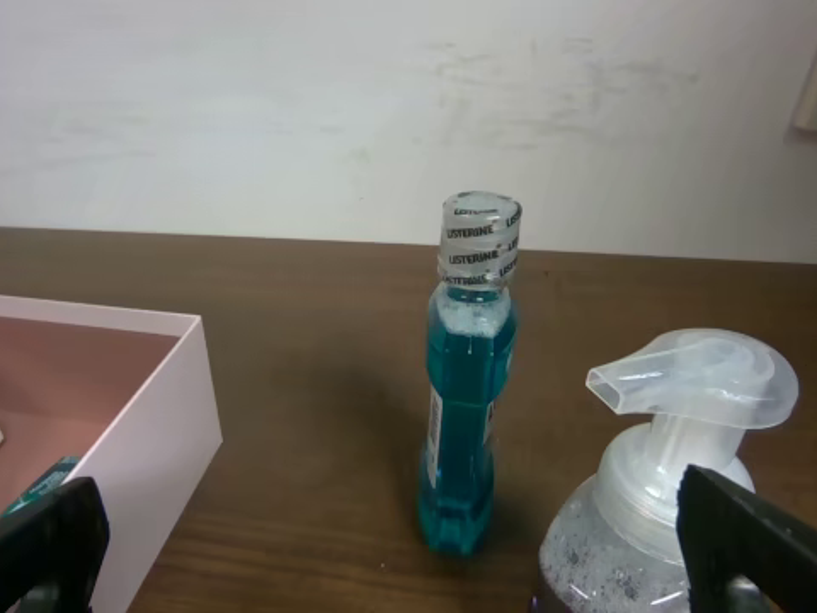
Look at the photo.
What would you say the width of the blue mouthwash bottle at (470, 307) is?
Probably around 3.2 centimeters.

